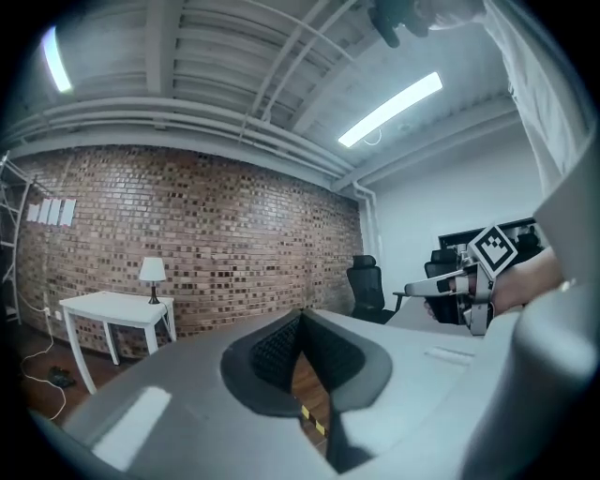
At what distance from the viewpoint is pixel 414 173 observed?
1862mm

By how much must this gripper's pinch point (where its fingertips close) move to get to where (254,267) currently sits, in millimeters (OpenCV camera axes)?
(-506, 279, 1408)

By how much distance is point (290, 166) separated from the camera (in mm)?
2057

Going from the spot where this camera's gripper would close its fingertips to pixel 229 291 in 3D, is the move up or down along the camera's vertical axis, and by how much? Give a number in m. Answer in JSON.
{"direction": "down", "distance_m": 0.498}

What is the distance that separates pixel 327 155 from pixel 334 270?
68.72 inches

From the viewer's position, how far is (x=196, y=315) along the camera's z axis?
109.5 cm

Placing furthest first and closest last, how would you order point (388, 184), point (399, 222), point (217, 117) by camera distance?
point (388, 184) → point (399, 222) → point (217, 117)

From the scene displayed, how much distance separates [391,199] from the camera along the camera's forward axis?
7.278 feet

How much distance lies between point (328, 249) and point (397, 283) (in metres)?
1.33

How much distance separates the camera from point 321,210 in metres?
2.25

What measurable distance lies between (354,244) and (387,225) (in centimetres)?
69.5

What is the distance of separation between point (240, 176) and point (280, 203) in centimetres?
62.2

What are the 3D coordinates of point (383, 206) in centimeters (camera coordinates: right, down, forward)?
(154.8, -57.2, 232.6)

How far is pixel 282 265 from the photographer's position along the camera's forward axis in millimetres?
1715

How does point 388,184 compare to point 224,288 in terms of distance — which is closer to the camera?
point 224,288

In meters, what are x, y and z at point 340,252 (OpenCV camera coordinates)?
(0.708, 0.251, 2.338)

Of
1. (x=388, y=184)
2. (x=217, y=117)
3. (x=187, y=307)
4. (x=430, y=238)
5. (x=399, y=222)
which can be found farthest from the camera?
(x=388, y=184)

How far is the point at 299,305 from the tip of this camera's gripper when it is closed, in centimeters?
182.7

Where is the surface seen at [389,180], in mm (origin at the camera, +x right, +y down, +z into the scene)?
(1671, -1066, 2248)

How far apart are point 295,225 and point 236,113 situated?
150.4 centimetres

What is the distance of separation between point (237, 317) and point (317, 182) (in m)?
2.27

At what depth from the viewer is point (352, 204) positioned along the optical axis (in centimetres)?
278.6

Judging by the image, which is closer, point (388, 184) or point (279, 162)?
point (279, 162)

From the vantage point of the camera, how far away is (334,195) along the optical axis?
251.0 cm

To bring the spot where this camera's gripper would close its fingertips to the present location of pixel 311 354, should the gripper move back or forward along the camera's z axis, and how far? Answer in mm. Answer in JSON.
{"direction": "back", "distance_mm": 22}

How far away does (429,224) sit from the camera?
5.524 feet

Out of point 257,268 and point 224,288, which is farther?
point 257,268
